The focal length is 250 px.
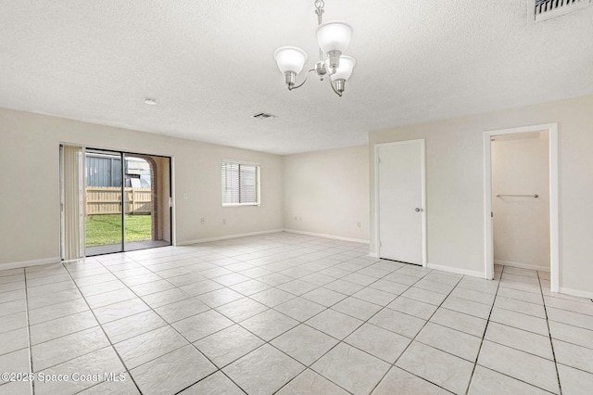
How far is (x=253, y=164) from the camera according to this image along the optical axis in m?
7.47

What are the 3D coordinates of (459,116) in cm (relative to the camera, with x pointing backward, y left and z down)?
(-391, -254, -126)

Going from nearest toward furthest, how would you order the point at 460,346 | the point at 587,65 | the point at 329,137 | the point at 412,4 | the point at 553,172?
the point at 412,4, the point at 460,346, the point at 587,65, the point at 553,172, the point at 329,137

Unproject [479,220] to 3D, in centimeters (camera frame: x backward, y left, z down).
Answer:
(-375, -273, 34)

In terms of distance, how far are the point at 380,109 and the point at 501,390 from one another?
3281 mm

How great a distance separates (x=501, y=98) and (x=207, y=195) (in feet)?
19.5

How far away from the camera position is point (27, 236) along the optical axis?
4.01 metres

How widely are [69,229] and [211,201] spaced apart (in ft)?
9.11

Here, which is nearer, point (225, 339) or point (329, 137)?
point (225, 339)

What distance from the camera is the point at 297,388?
158 cm

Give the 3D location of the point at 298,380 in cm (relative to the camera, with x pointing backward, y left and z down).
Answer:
(-164, -2, 120)

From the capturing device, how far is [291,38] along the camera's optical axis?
2.02 metres

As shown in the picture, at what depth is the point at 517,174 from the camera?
4.20 m

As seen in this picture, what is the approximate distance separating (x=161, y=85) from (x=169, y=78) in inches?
10.4

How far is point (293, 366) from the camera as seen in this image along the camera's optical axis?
1.77m

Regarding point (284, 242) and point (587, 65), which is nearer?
point (587, 65)

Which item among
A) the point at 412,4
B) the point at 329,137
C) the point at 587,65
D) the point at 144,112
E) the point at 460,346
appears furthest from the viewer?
the point at 329,137

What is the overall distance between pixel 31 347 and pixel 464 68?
4513 mm

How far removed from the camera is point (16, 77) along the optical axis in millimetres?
2725

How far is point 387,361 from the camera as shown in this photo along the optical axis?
1827 mm

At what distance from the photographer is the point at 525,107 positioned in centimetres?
342

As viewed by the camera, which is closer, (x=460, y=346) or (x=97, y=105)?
(x=460, y=346)

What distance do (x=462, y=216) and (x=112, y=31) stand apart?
4.72 meters
